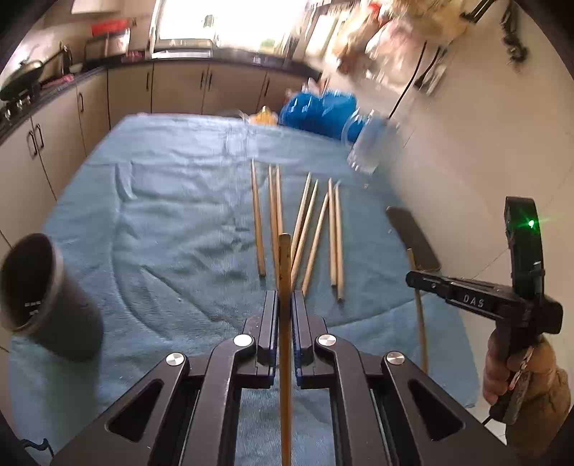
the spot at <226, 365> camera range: 61 mm
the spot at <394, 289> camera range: 301 mm
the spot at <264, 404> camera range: 160 mm
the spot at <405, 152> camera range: 590 mm
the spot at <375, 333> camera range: 242 mm
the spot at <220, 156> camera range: 376 mm
